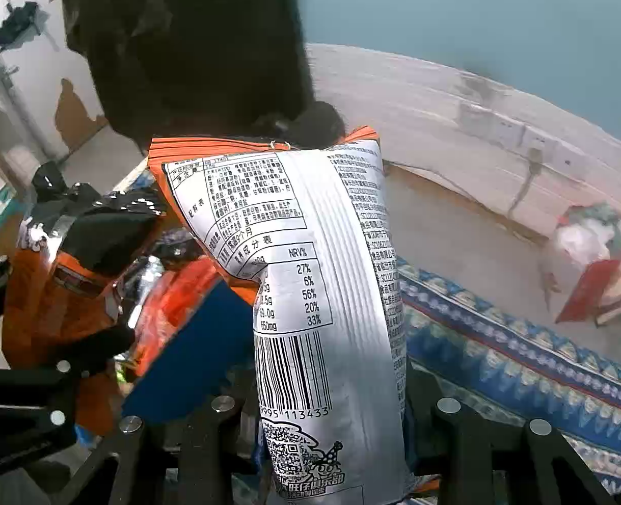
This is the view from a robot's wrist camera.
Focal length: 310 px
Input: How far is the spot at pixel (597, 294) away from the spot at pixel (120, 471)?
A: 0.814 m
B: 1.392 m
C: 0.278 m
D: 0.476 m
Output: A
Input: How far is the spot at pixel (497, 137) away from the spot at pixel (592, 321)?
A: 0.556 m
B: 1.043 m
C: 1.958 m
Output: A
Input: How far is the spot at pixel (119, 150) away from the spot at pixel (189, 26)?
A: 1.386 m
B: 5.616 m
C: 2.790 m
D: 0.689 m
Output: A
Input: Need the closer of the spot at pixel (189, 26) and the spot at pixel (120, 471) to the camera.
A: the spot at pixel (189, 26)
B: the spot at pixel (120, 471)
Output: B
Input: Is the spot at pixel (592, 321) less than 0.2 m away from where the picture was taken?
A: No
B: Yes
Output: A
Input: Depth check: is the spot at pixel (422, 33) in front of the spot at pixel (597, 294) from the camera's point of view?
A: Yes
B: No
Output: B
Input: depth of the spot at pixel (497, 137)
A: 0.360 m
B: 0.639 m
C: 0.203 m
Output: B
